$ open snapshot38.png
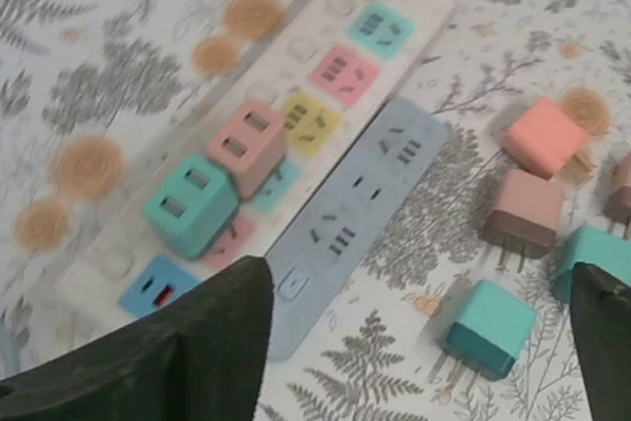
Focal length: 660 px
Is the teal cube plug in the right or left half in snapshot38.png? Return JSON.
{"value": "right"}
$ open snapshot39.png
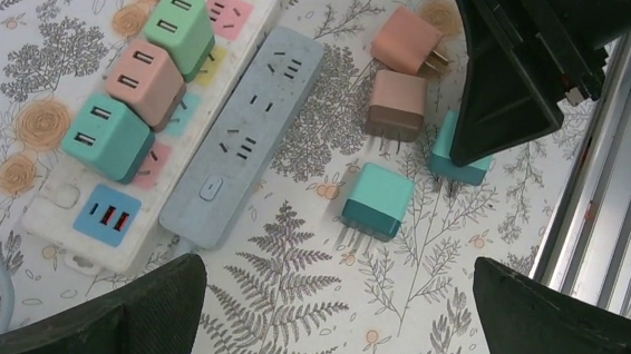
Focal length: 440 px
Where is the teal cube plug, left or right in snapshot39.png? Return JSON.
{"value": "left"}
